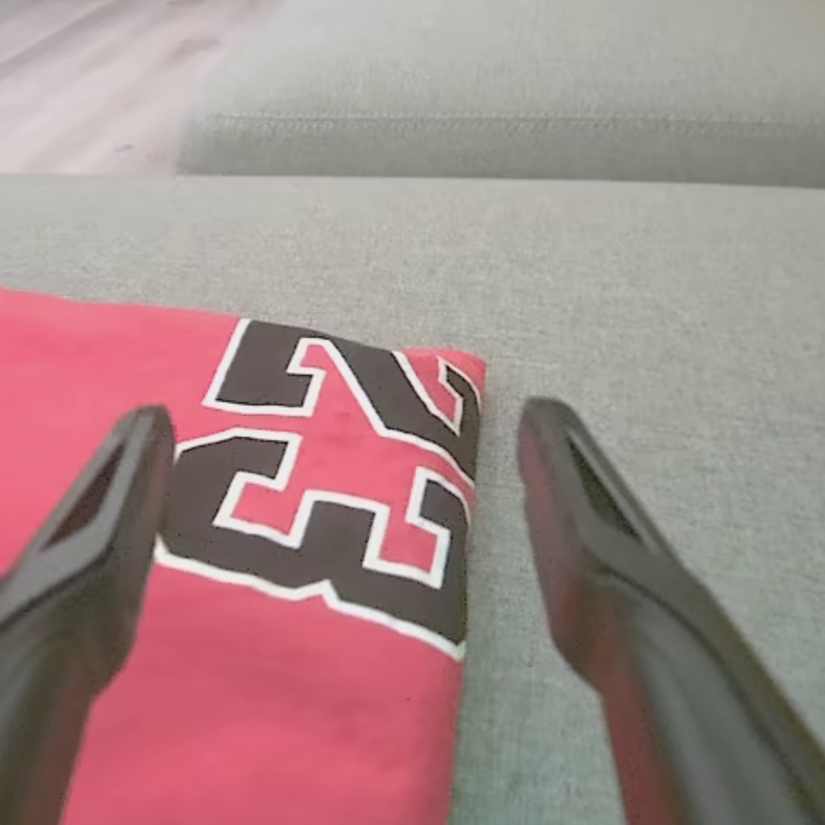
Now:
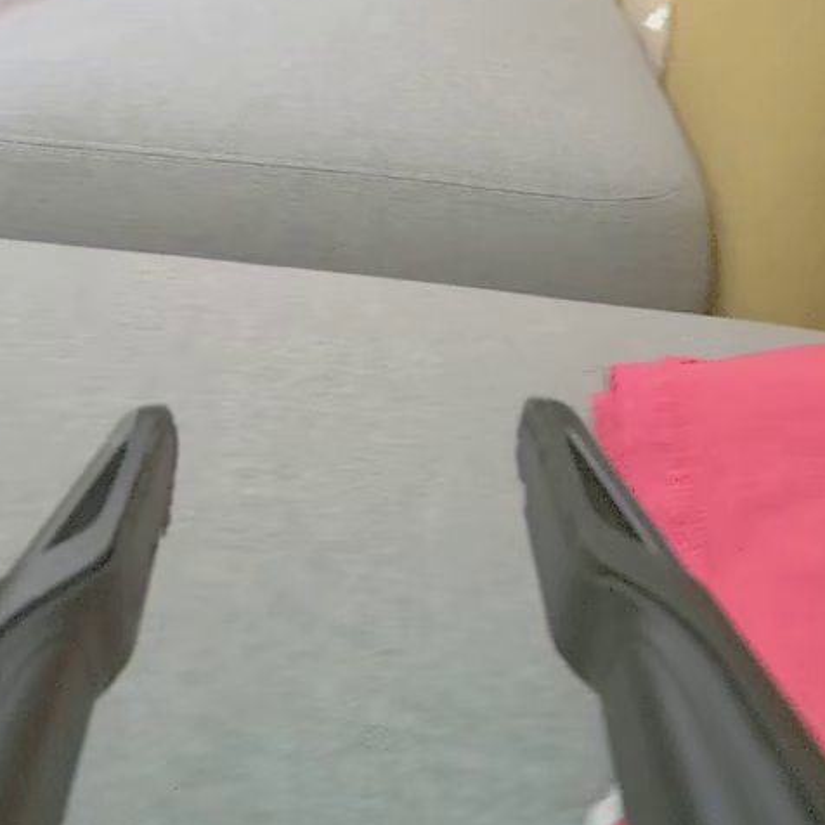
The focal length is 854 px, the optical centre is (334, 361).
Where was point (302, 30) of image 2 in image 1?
[515, 9]
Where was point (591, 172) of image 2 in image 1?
[814, 102]
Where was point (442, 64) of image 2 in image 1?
[653, 24]
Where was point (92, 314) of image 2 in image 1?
[426, 201]
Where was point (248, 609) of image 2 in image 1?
[643, 358]
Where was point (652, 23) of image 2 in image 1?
out of view
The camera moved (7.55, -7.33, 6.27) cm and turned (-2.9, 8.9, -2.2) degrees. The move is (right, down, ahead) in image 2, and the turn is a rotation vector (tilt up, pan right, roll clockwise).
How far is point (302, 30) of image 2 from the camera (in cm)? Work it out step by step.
In image 1: (515, 9)
Lens distortion: small
Without the rotation = (515, 9) rotated by (2.9, -8.9, 2.2) degrees = (396, -30)
Shift in x = 396 - 302 = 94 px
Pixels from centre = 396 - 334 = 62 px
Depth = (focal length * move right - pixels from centre * move ahead) / shift = (854 * 7.55 - 62 * 6.27) / 94 = (6447.7 - 388.74) / 94 = 6058.96 / 94 = 64.5 cm
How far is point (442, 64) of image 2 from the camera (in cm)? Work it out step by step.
In image 1: (653, 24)
Lens distortion: small
Without the rotation = (653, 24) rotated by (2.9, -8.9, 2.2) degrees = (527, -1)
Shift in x = 527 - 442 = 85 px
Pixels from centre = 527 - 334 = 193 px
Depth = (focal length * move right - pixels from centre * move ahead) / shift = (854 * 7.55 - 193 * 6.27) / 85 = (6447.7 - 1210.11) / 85 = 5237.59 / 85 = 61.6 cm
